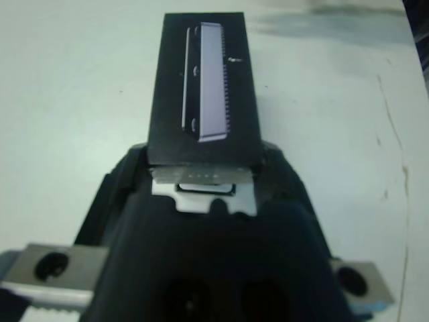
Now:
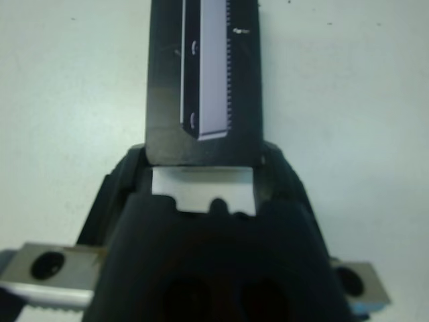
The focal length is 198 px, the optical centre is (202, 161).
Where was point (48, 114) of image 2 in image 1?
[99, 159]
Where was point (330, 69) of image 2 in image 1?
[294, 135]
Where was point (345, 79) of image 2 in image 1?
[305, 142]
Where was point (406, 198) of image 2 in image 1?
[357, 229]
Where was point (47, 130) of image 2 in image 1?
[97, 170]
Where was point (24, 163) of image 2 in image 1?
[77, 192]
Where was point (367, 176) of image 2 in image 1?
[325, 211]
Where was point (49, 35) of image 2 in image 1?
[105, 106]
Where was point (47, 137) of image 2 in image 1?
[96, 175]
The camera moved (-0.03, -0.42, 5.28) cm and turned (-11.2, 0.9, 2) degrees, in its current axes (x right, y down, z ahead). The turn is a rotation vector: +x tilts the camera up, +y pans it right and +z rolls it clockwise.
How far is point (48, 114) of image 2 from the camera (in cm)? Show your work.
Match in image 1: (99, 159)
Lens distortion: small
Without the rotation = (99, 159) rotated by (11.2, -0.9, -2) degrees = (92, 123)
Disparity in x = 92 − 48 = 44 px
Pixels from centre = 92 − 202 = -110 px
Depth = (focal length × move right − pixels from centre × move ahead) ÷ disparity = (198 × (-0.03) − (-110) × 5.28) ÷ 44 = (-5.94 − (-580.8)) ÷ 44 = 574.86 ÷ 44 = 13.1 cm
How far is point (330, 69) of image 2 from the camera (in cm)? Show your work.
Match in image 1: (294, 135)
Lens distortion: small
Without the rotation = (294, 135) rotated by (11.2, -0.9, -2) degrees = (293, 91)
Disparity in x = 293 − 330 = -37 px
Pixels from centre = 293 − 202 = 91 px
Depth = (focal length × move right − pixels from centre × move ahead) ÷ disparity = (198 × (-0.03) − 91 × 5.28) ÷ (-37) = (-5.94 − 480.48) ÷ (-37) = -486.42 ÷ (-37) = 13.1 cm
